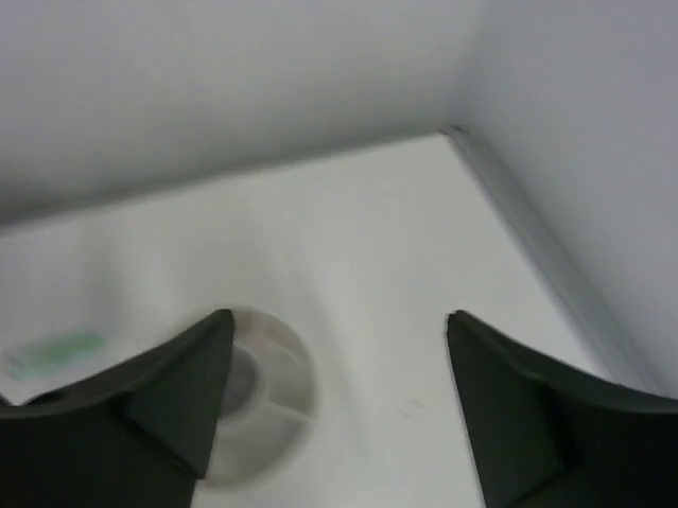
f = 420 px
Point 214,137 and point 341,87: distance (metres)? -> 0.202 metres
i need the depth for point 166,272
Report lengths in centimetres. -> 48.8 centimetres
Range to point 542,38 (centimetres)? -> 51.2 centimetres
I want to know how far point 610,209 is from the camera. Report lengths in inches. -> 18.9 inches
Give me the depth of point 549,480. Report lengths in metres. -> 0.074 metres
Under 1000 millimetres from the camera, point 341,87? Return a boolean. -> true
